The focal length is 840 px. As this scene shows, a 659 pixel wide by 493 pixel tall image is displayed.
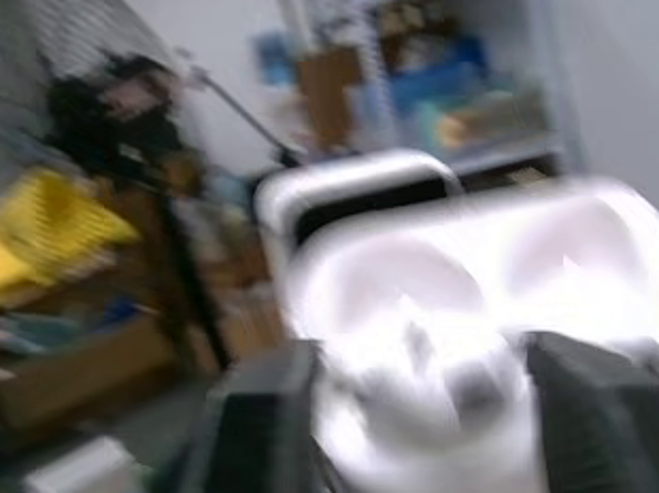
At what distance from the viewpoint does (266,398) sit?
77 mm

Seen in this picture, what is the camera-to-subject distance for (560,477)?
0.259 ft

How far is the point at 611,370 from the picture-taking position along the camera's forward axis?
80 millimetres

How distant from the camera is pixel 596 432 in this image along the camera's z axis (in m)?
0.07

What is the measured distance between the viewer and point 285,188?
162 millimetres
